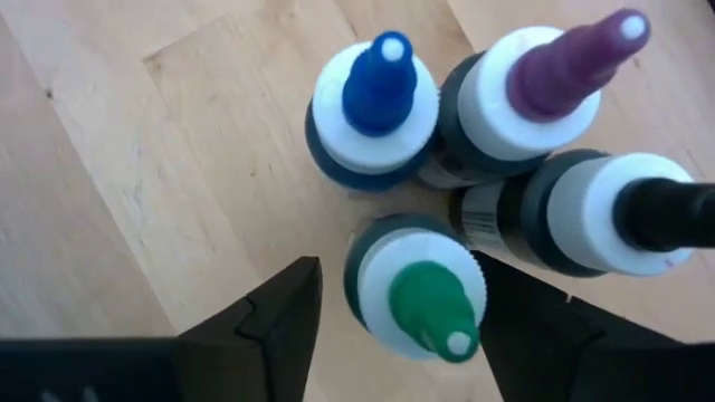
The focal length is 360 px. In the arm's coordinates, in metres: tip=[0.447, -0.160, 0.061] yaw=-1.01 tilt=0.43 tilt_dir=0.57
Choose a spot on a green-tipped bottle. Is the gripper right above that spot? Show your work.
Green-tipped bottle: pixel (419, 293)
Spot straight below the gripper: (395, 263)
Offset right in the image: about 0.000 m
Offset up in the image: about -0.001 m
Image right, in the arm's axes = (cos(yaw), sin(yaw)) = (cos(-1.01), sin(-1.01)) = (0.532, -0.847)
Image up, in the arm's axes = (-sin(yaw), cos(yaw)) = (0.847, 0.532)
Move = offset right * image right + offset up * image up = 0.000 * (0.532, -0.847) + (-0.001) * (0.847, 0.532) = (-0.001, -0.001) m
Target = tip + move = (0.447, -0.160) + (-0.001, -0.001) = (0.446, -0.161) m
Length of the move = sqrt((-0.001)^2 + (-0.001)^2) = 0.001 m
Lined up (within 0.02 m)? 0.001 < 0.02, so yes
